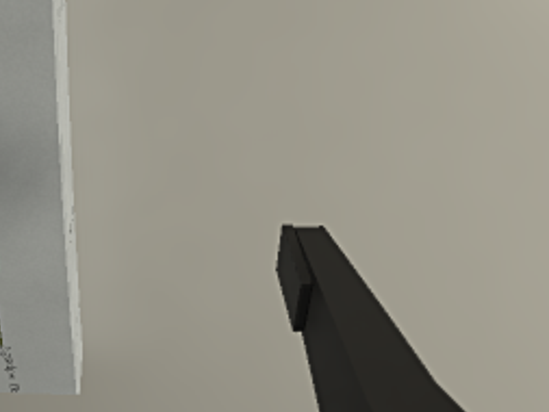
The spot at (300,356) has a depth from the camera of 22.8 cm.
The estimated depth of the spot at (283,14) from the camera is 16.2 cm.
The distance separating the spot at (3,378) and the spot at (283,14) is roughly 13.1 cm.
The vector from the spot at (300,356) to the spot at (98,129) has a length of 10.8 cm.
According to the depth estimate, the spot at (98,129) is 16.9 cm from the camera.
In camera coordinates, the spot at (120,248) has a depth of 19.1 cm.
